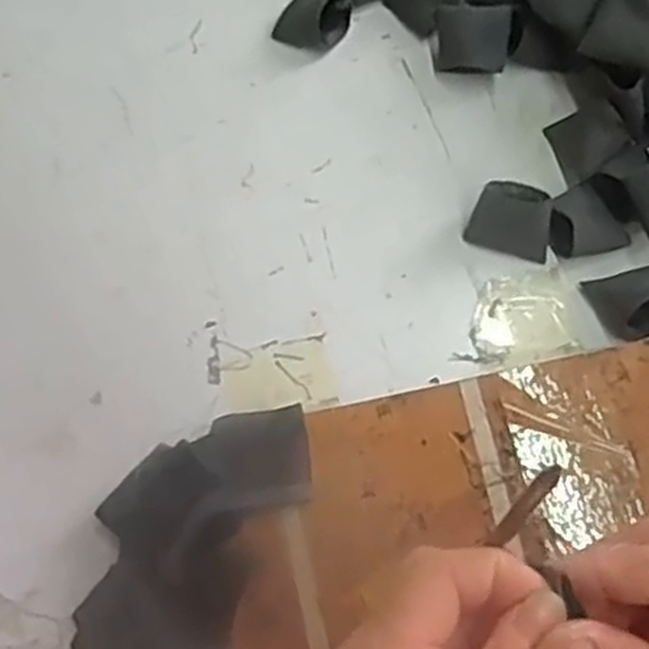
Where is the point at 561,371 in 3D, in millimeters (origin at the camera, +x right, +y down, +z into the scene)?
(122, 24, 442)

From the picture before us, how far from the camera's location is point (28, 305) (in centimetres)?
48.5

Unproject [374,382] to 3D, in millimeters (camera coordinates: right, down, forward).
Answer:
(26, 30, 453)

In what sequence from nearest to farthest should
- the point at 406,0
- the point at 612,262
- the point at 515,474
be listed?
the point at 515,474
the point at 612,262
the point at 406,0

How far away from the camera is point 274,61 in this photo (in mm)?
519

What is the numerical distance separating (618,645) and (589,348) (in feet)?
0.79

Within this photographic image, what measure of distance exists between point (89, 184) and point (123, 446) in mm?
155

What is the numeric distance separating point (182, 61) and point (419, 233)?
0.581ft

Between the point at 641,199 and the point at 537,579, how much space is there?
0.26 m

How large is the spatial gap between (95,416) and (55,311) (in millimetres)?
67

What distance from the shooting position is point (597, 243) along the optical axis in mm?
465

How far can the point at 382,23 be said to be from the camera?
526 millimetres

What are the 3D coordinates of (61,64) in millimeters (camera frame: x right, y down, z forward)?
(-155, -153, 529)

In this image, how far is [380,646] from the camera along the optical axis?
226mm

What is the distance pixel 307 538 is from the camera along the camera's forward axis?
41.5 cm

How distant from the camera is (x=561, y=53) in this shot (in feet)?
1.61

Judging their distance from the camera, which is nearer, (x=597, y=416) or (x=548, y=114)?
(x=597, y=416)

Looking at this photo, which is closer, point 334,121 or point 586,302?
point 586,302

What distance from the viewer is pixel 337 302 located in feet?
1.54

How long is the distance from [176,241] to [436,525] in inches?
8.28

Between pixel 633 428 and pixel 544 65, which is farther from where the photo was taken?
pixel 544 65

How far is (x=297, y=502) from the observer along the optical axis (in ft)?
1.38

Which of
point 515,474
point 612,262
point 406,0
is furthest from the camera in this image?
point 406,0
